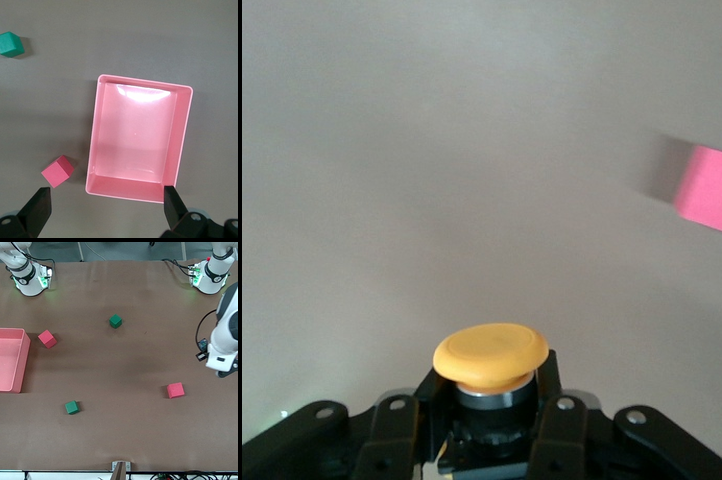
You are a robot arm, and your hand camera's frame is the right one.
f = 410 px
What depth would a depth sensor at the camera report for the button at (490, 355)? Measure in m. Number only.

0.124

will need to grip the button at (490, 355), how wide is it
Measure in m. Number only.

0.038

